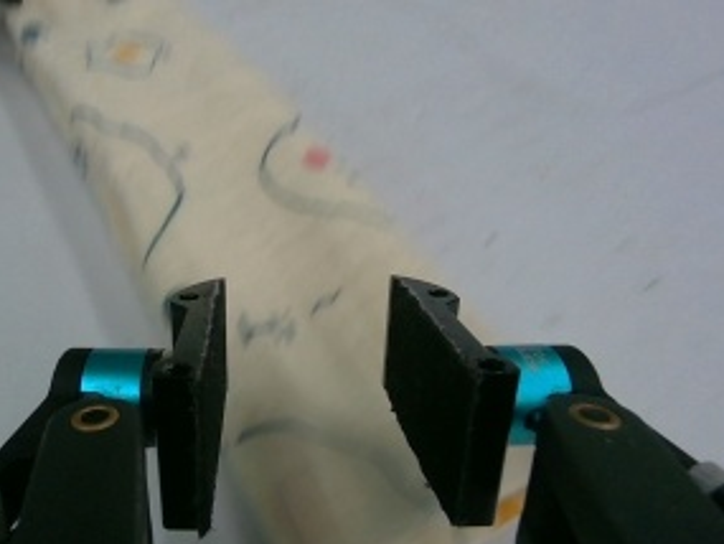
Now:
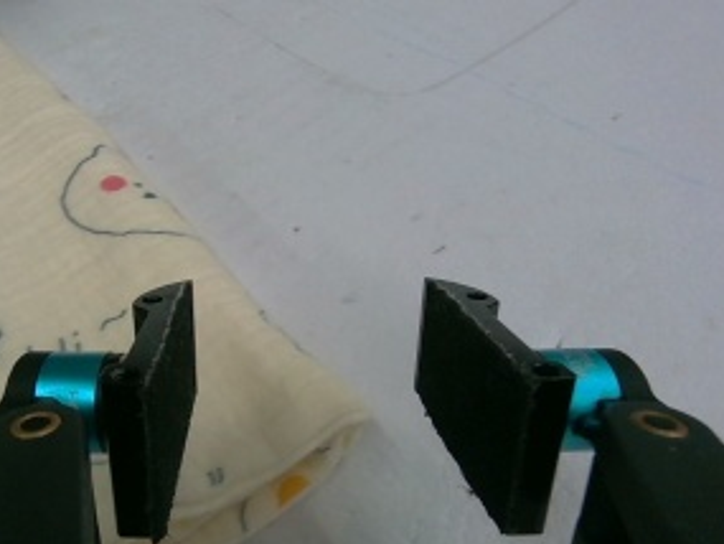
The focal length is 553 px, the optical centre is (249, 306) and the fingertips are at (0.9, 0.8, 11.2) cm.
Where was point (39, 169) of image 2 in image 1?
[234, 135]
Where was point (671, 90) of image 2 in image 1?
out of view
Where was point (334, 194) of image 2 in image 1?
[530, 207]
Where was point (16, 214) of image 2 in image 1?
[214, 180]
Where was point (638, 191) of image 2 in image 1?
out of view
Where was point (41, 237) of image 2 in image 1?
[241, 207]
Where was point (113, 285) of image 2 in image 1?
[319, 266]
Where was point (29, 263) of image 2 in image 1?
[231, 232]
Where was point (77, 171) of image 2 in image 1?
[275, 141]
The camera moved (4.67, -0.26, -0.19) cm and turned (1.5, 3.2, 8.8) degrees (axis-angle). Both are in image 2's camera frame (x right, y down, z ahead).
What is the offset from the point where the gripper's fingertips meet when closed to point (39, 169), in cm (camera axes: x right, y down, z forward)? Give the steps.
Match in image 1: (234, 135)
Lens distortion: small
Without the rotation = (234, 135) rotated by (-1.5, -3.2, -8.8) degrees = (179, 157)
Parallax in x = 179 - 39 = 140 px
Pixels from centre = 179 - 249 = -70 px
Depth = (focal length · move right - pixels from centre · move ahead) / parallax = (553 · 4.67 - (-70) · (-0.19)) / 140 = (2582.51 - 13.3) / 140 = 2569.21 / 140 = 18.4 cm
Right of the camera = (x - centre x) · depth / focal length = (39 - 249) · 18.4 / 553 = -7.0 cm
Down from the camera = (y - centre y) · depth / focal length = (169 - 306) · 18.4 / 553 = -4.6 cm
From the fingertips = (right, down, depth) - fingertips = (-7.0, -4.6, 18.4) - (0.9, 0.8, 11.2) = (-7.9, -5.4, 7.2) cm
Between the fingers? no
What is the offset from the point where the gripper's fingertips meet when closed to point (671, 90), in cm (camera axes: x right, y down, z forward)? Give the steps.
Match in image 1: out of view, so can't triangulate
Estimated depth ≈ 19.5 cm
Right of the camera ≈ 15.1 cm
Down from the camera ≈ -7.7 cm
From the fingertips = (right, down, depth) - fingertips = (15.1, -7.7, 19.5) - (0.9, 0.8, 11.2) = (14.2, -8.5, 8.3) cm
Between the fingers? no
